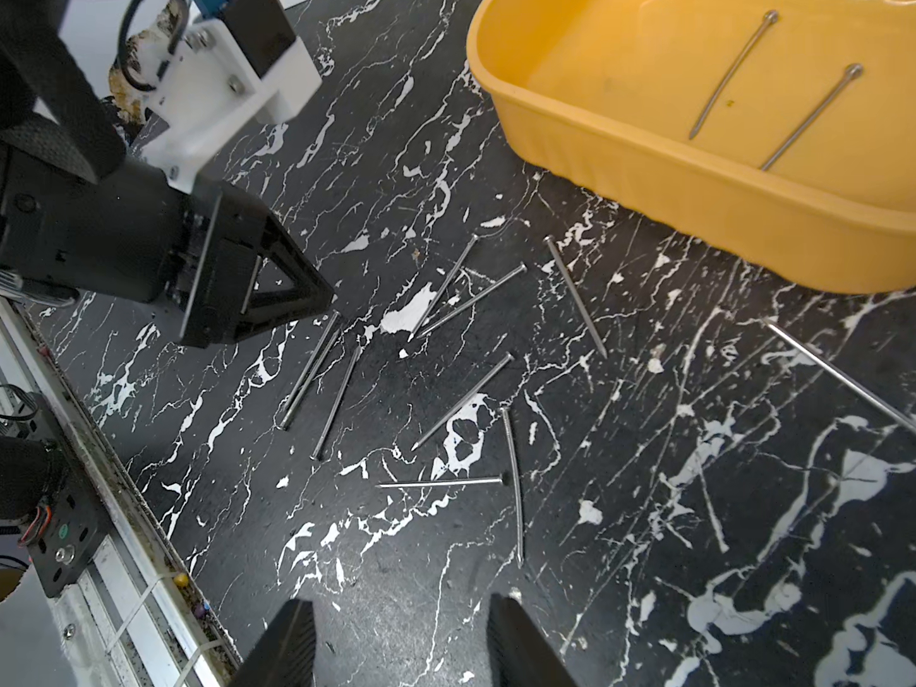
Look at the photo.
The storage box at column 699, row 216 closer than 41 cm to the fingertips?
Yes
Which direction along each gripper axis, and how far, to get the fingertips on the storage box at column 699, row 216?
Right 13.3 cm; up 6.2 cm; forward 14.0 cm
